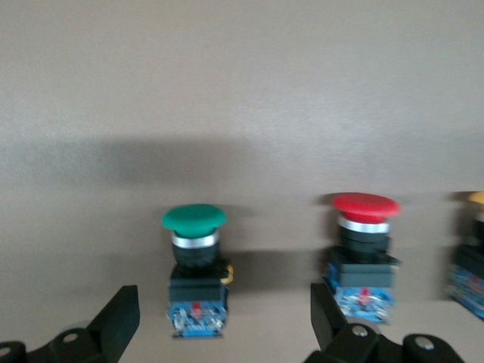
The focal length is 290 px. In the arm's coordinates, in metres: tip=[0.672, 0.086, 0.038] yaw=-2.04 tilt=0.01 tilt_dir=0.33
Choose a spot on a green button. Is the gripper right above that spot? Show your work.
Green button: pixel (195, 261)
Spot straight below the gripper: (226, 276)
Error right in the image ≈ -0.018 m
Error up in the image ≈ 0.011 m
Image right, in the arm's axes = (cos(yaw), sin(yaw)) = (cos(-2.04), sin(-2.04)) = (-0.452, -0.892)
Image up, in the arm's axes = (-sin(yaw), cos(yaw)) = (0.892, -0.452)
Move = error right × image right + error up × image up = -0.018 × (-0.452, -0.892) + 0.011 × (0.892, -0.452) = (0.018, 0.011) m
New position = tip + move = (0.672, 0.086) + (0.018, 0.011) = (0.690, 0.097) m
Distance to move = √(0.018² + 0.011²) = 0.021 m
Lined up (within 0.02 m)? 0.021 ≥ 0.02, so no
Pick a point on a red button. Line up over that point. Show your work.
Red button: pixel (364, 252)
Spot straight below the gripper: (226, 276)
Error right in the image ≈ 0.084 m
Error up in the image ≈ 0.015 m
Image right, in the arm's axes = (cos(yaw), sin(yaw)) = (cos(-2.04), sin(-2.04)) = (-0.452, -0.892)
Image up, in the arm's axes = (-sin(yaw), cos(yaw)) = (0.892, -0.452)
Move = error right × image right + error up × image up = 0.084 × (-0.452, -0.892) + 0.015 × (0.892, -0.452) = (-0.025, -0.082) m
New position = tip + move = (0.672, 0.086) + (-0.025, -0.082) = (0.647, 0.004) m
Distance to move = √((-0.025)² + (-0.082)²) = 0.086 m
Already lined up (within 0.02 m)? 0.086 ≥ 0.02, so no
